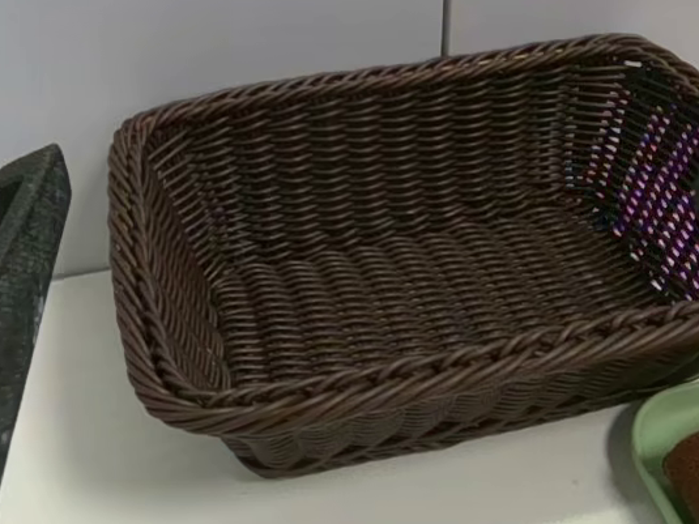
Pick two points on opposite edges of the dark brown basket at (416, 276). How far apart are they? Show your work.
True size: about 18.8 cm
Edges: (427, 63), (497, 431)
Size in the image = sqrt((497 - 427)^2 + (431 - 63)^2) = 375 px
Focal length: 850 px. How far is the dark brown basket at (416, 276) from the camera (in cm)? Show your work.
Distance from the camera = focal length * true size / size in the image = 850 * 18.8 / 375 = 42.6 cm
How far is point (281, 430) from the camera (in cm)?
30.0
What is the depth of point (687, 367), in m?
0.38
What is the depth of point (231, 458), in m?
0.39
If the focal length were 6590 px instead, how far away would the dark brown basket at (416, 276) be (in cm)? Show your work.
Distance from the camera = focal length * true size / size in the image = 6590 * 18.8 / 375 = 330.4 cm
